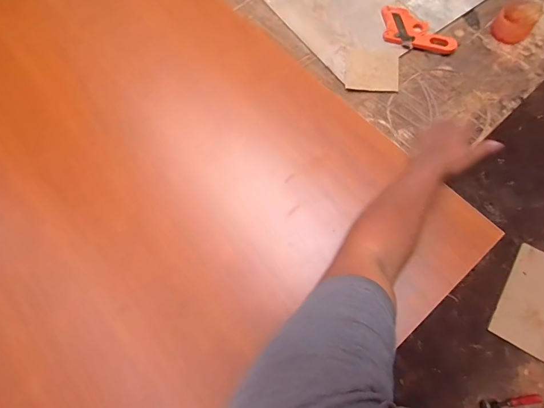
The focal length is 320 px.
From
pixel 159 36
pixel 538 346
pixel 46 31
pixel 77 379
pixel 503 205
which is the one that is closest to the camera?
pixel 77 379

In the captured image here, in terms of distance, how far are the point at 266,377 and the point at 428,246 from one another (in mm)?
426

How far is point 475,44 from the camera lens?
69.0 cm

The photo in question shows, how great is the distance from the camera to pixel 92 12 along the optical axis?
0.775 m

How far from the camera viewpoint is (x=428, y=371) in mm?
1184

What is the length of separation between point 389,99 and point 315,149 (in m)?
0.224

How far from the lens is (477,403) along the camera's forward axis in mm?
1139

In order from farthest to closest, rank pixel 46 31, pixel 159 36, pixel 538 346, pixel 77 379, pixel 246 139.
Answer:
pixel 538 346
pixel 46 31
pixel 159 36
pixel 246 139
pixel 77 379

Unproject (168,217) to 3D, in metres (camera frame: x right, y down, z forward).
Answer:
(-0.187, 0.025, 0.590)

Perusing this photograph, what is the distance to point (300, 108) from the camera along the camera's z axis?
0.616 meters

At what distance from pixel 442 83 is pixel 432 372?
1.060 m

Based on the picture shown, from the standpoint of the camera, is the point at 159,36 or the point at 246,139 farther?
the point at 159,36

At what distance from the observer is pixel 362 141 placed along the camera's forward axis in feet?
1.908

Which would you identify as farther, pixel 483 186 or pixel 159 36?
pixel 483 186

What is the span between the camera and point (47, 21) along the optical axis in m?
0.790

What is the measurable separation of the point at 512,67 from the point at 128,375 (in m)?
0.930

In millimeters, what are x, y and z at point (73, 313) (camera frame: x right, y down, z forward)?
(-322, 178, 535)

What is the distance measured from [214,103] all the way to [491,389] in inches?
54.51

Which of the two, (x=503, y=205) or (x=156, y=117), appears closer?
(x=156, y=117)

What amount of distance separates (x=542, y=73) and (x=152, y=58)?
0.828m

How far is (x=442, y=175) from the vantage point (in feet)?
1.667

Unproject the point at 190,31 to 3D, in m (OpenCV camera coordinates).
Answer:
(-0.172, -0.368, 0.687)

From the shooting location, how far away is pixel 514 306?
4.093ft
